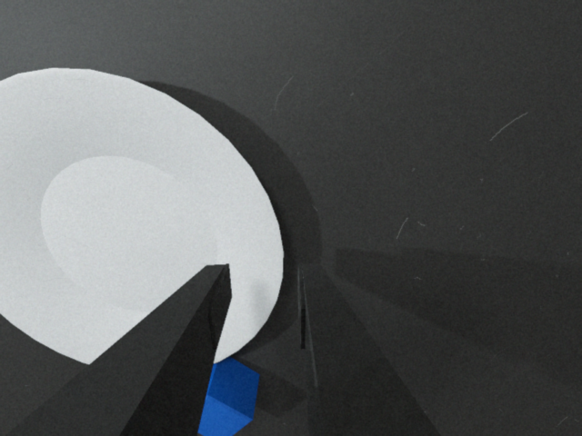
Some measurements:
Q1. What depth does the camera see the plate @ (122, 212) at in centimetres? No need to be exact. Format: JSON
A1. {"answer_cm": 16}

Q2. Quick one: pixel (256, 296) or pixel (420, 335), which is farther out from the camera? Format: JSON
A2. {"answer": "pixel (420, 335)"}

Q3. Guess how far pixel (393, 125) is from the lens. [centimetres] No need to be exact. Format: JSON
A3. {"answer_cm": 14}

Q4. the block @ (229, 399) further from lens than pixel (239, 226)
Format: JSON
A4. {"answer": true}

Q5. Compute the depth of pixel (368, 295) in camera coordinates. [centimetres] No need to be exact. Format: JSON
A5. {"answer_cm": 18}

